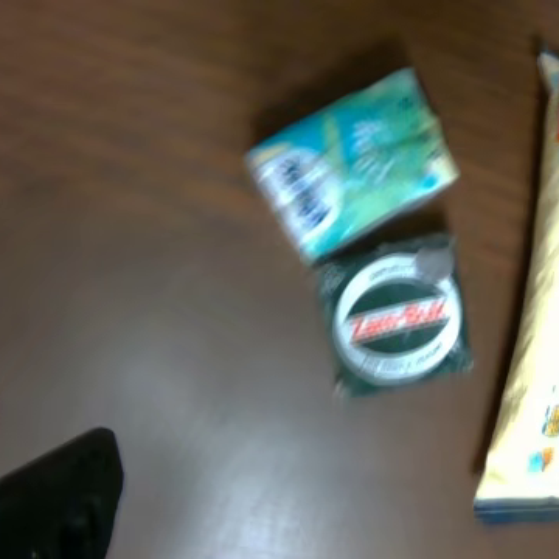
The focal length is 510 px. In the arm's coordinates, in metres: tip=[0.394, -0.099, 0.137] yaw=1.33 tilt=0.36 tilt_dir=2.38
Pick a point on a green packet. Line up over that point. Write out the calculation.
Green packet: pixel (354, 163)
Spot straight below the gripper: (294, 306)
Gap right in the image ≈ 0.023 m
Gap up in the image ≈ 0.064 m
Image right, in the arm's axes = (cos(yaw), sin(yaw)) = (cos(1.33), sin(1.33)) = (0.238, 0.971)
Image up, in the arm's axes = (-sin(yaw), cos(yaw)) = (-0.971, 0.238)
Move = gap right × image right + gap up × image up = 0.023 × (0.238, 0.971) + 0.064 × (-0.971, 0.238) = (-0.057, 0.038) m
New position = tip + move = (0.394, -0.099) + (-0.057, 0.038) = (0.337, -0.061) m
Length of the move = √((-0.057)² + 0.038²) = 0.069 m
Lined up before moving (within 0.02 m)? 0.069 ≥ 0.02, so no
